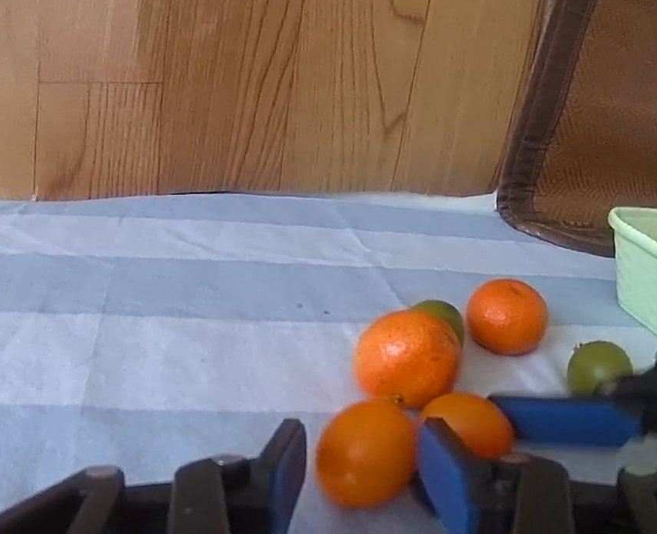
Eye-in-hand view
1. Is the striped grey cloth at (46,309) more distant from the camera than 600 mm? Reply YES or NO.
NO
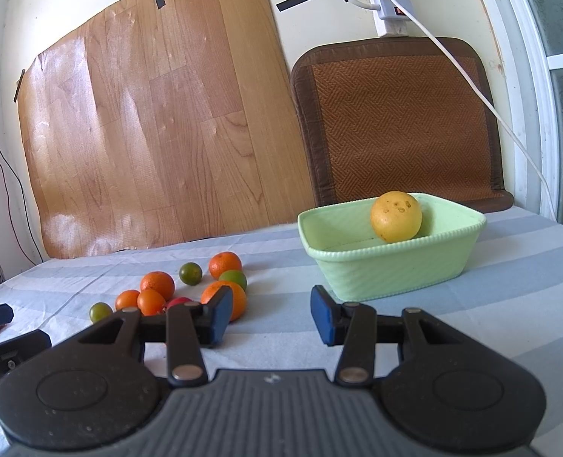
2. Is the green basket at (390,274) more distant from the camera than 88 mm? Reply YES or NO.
YES
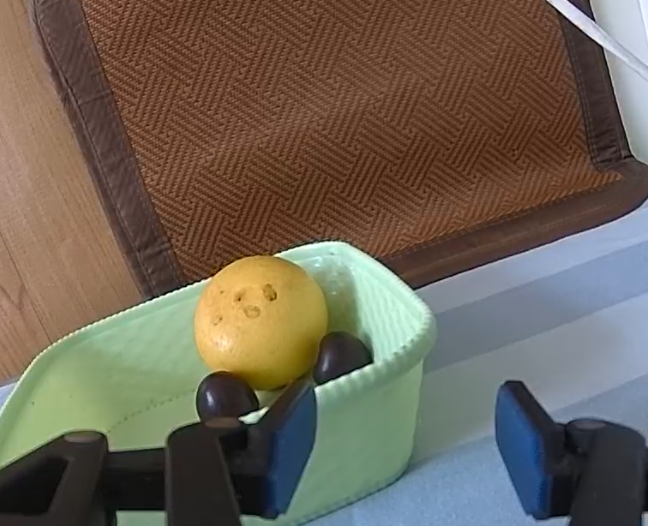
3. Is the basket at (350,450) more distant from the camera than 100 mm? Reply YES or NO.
YES
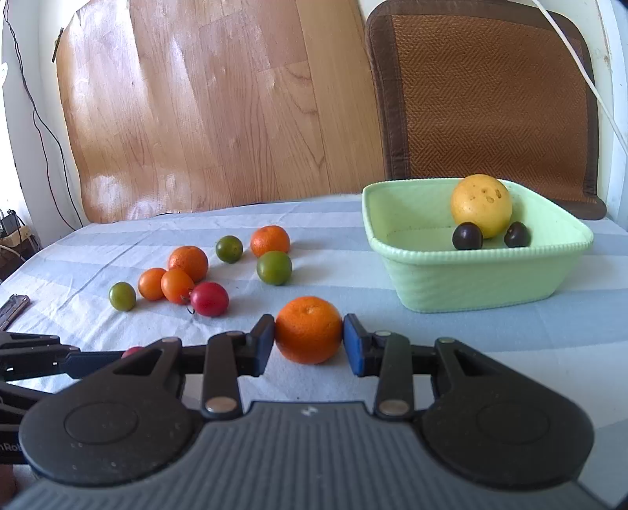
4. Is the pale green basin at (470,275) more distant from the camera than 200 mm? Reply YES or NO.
NO
